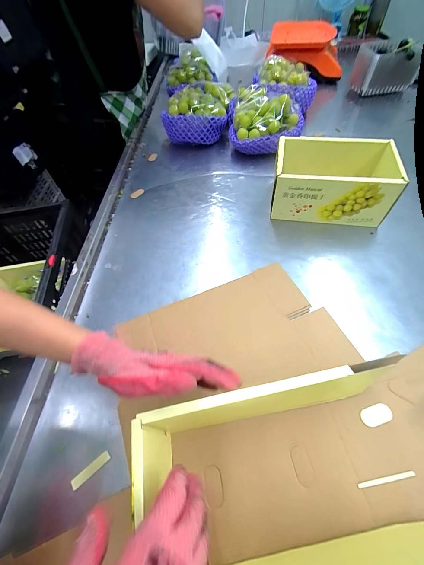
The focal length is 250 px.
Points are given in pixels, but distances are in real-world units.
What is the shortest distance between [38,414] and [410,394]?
0.515 metres

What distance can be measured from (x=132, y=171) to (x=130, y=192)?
91 mm

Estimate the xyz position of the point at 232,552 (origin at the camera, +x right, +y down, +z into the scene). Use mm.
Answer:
(22, 281, 254)

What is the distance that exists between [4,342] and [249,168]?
0.635 m

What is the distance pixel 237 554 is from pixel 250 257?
414 millimetres

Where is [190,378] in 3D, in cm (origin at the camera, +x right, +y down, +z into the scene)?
(-1.9, 8.6, 22.1)

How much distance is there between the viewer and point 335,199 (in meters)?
0.478

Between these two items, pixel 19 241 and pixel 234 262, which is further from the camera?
pixel 19 241

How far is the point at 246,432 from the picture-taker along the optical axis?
315 mm

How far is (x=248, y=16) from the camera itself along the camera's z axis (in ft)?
4.073

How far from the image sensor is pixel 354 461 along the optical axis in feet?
0.951

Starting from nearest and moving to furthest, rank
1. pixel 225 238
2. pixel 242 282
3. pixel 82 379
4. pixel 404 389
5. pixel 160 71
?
pixel 404 389 < pixel 82 379 < pixel 242 282 < pixel 225 238 < pixel 160 71

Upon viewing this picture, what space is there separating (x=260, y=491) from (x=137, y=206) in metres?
0.609

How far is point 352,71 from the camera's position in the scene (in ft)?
2.824

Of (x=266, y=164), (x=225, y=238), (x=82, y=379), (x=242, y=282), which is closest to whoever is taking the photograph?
(x=82, y=379)

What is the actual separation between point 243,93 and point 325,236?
49.9 centimetres

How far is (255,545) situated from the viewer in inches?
10.08

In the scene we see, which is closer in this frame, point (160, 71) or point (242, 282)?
point (242, 282)

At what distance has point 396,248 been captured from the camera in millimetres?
474

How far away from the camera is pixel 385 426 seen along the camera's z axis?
1.002ft

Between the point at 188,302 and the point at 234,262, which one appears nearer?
the point at 188,302

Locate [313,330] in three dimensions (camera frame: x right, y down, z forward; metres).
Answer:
(0.161, 0.075, 0.390)

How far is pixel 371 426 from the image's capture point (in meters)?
0.307
